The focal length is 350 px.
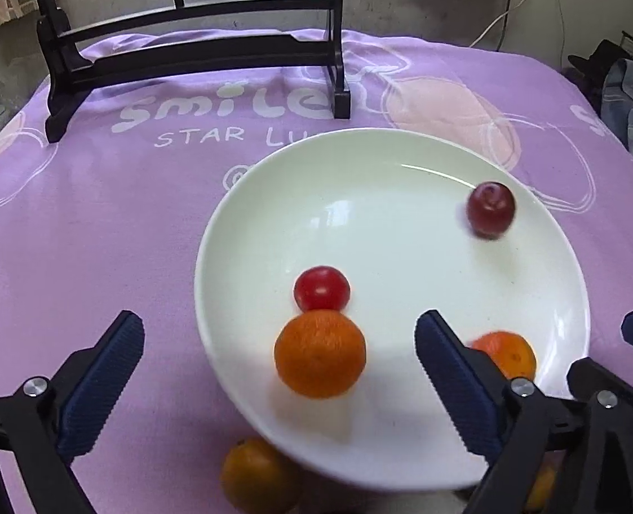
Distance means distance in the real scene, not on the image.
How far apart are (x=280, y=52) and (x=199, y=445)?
0.377m

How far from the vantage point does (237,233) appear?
0.702 ft

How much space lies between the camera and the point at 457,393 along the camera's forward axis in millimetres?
87

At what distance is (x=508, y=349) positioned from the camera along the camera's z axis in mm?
156

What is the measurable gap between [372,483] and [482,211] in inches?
7.38

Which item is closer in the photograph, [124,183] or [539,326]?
[539,326]

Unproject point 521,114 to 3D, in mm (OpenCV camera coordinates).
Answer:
(258, -165, 347)

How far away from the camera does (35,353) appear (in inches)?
6.71

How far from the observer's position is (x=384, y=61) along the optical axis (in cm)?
40.2

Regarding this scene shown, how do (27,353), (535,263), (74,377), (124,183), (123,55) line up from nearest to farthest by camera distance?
(74,377) → (27,353) → (535,263) → (124,183) → (123,55)

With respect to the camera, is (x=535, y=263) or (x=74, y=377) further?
(x=535, y=263)

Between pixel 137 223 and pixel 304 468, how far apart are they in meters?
0.205

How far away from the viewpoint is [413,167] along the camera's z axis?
267 mm

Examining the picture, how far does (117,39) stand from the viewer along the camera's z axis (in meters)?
0.420

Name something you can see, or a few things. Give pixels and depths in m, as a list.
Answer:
- dark wooden stand (193, 47): 0.323 m
- tomato (321, 287): 0.184 m

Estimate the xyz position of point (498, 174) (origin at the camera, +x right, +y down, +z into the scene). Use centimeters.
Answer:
(15.1, -6.3, 25.0)

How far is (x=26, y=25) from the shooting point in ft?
2.022

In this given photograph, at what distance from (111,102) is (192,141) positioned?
177 millimetres
